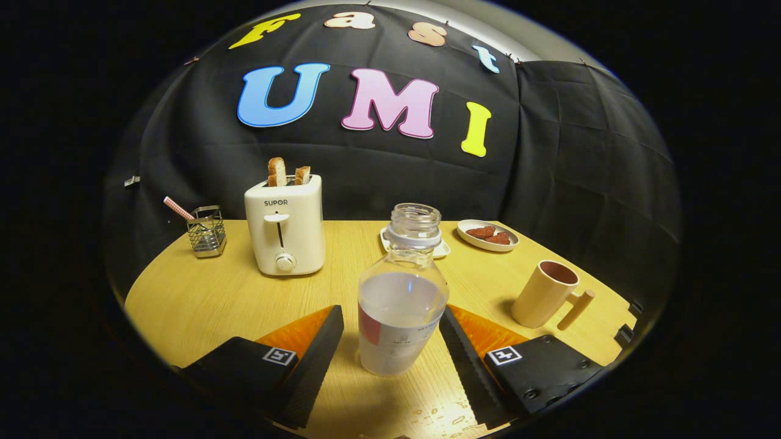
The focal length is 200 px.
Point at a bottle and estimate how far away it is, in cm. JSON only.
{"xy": [403, 285], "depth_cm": 11.0}
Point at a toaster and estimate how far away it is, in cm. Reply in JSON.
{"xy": [283, 208], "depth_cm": 24.4}
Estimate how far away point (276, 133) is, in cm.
47.7
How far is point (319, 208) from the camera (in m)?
0.30
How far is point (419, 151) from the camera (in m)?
0.69
